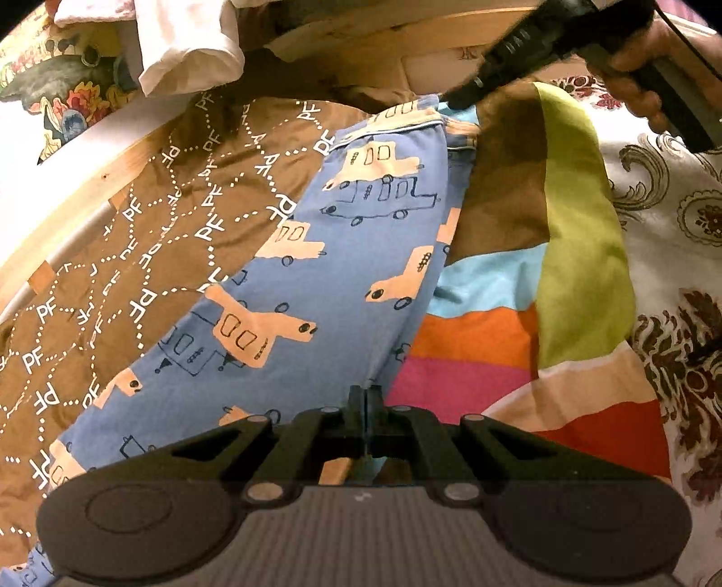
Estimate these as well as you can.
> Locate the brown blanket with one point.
column 149, row 253
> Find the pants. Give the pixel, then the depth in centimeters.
column 361, row 253, 24 centimeters
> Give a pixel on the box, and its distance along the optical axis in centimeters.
not in view
